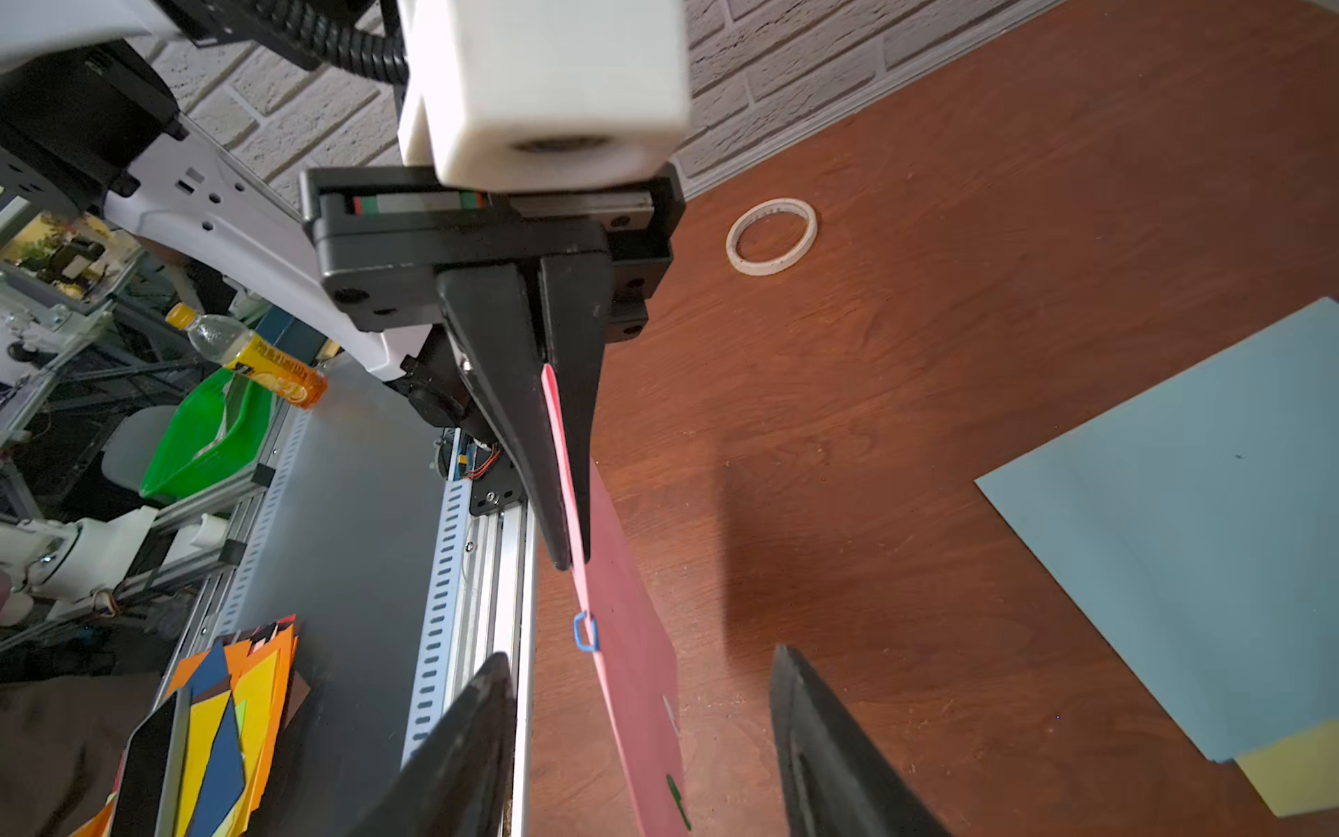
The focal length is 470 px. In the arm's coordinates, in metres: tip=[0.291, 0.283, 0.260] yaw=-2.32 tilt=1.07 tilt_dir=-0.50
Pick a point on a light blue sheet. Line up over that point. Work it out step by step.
Light blue sheet: at (1195, 543)
Going straight down, the gripper lands at: (817, 710)
Offset right in the picture ≈ 0.205 m
Offset up in the picture ≈ 0.070 m
Picture right, in the arm's axes = (cos(yaw), sin(yaw)) = (cos(-2.32), sin(-2.32)) = (-0.681, -0.732)
Picture up, in the arm's axes = (-sin(yaw), cos(yaw)) = (0.732, -0.681)
Move = offset right * picture right + offset up * picture up = 0.205 * (-0.681, -0.732) + 0.070 * (0.732, -0.681) = (-0.088, -0.198) m
Target = tip + move = (0.291, 0.283) + (-0.088, -0.198) = (0.203, 0.085) m
Length of the move = sqrt((-0.088)^2 + (-0.198)^2) = 0.217 m
Already lined up (within 0.02 m)? 0.217 >= 0.02, so no
